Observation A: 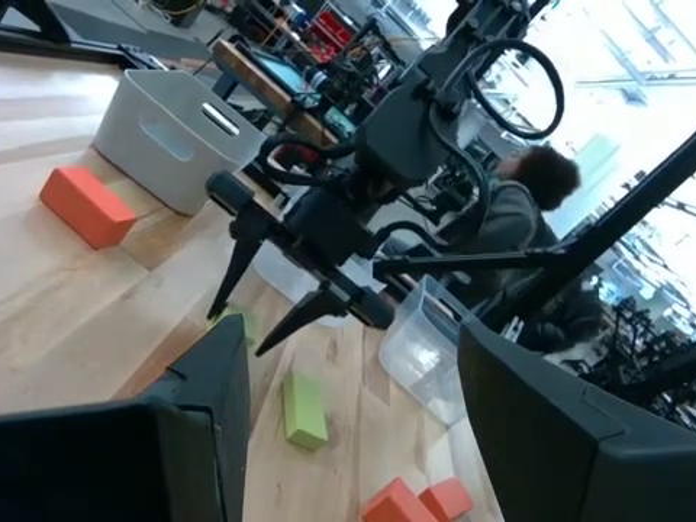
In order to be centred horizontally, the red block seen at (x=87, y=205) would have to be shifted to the right.
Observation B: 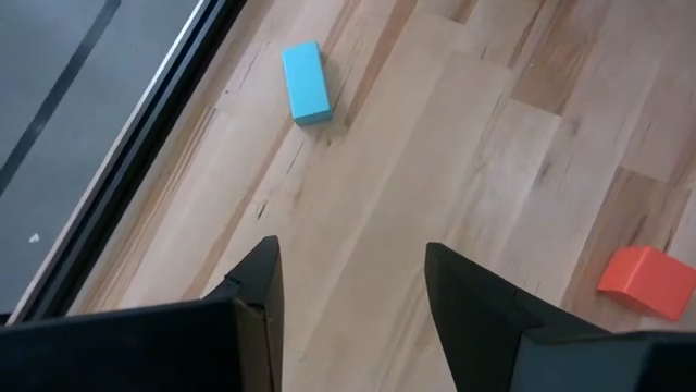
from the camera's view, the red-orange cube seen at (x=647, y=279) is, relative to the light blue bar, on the right.
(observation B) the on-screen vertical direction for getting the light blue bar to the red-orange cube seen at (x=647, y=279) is down
